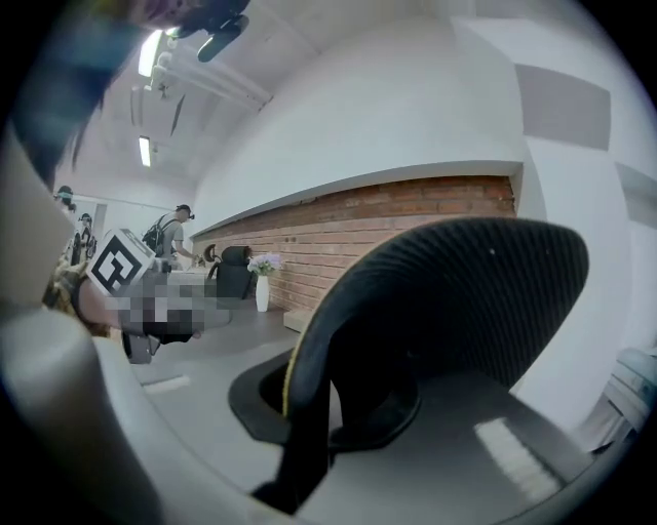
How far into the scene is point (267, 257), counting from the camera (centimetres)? Point (267, 257) sits about 82.4cm away.
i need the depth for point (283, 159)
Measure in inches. That's 33.2in.
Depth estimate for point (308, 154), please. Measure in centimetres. It's roughly 71.9cm from the lens.
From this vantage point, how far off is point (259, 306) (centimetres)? Its depth is about 86.3cm.
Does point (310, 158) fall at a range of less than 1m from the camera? Yes.
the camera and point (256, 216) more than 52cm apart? Yes.
